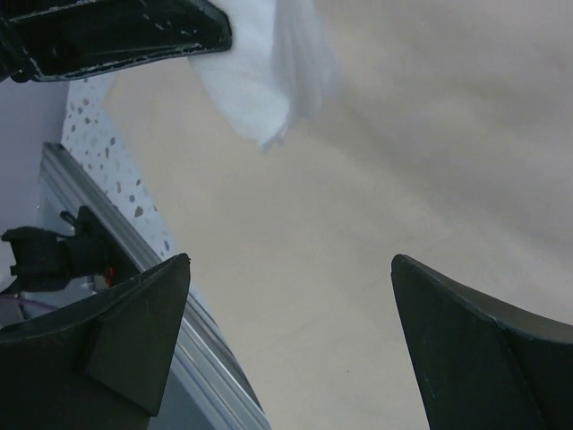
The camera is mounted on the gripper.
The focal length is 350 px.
What's the z-distance of the spot at pixel x=75, y=299 from the camera?
[A] 667 mm [B] 1190 mm
Answer: [A] 667 mm
Measured from the camera, is the spot at pixel x=233, y=375 farther than the spot at pixel x=505, y=74?
[A] No [B] Yes
Answer: [B] Yes
depth from camera for the spot at pixel x=204, y=116
[A] 1186 mm [B] 410 mm [C] 241 mm [D] 698 mm
Answer: [B] 410 mm
If I'm looking through this camera, how far away is the spot at pixel x=190, y=116?
[A] 256 mm [B] 707 mm [C] 154 mm [D] 425 mm
Answer: [D] 425 mm
In this picture, how far from the camera is the spot at pixel x=354, y=237?
[A] 309 mm [B] 667 mm
Answer: [A] 309 mm
What's the range from the camera to the spot at pixel x=307, y=128?
[A] 326 mm [B] 597 mm
Answer: [A] 326 mm
